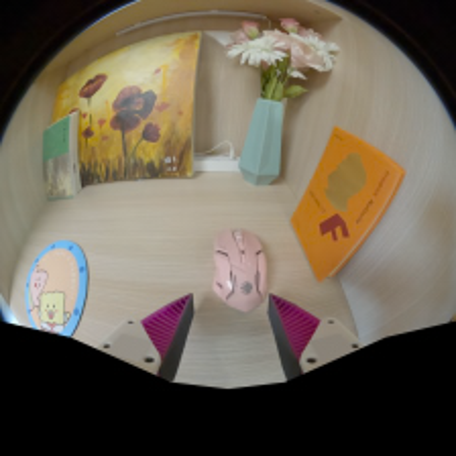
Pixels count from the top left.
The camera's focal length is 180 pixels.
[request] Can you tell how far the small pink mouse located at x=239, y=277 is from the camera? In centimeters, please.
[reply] 19.1 cm
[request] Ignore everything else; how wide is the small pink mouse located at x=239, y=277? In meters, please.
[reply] 0.057 m
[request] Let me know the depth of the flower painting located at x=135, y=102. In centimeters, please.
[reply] 28.1 cm
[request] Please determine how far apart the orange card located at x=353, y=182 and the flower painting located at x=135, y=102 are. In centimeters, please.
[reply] 43.7 cm
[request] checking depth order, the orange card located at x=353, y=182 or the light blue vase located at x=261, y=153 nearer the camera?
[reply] the orange card
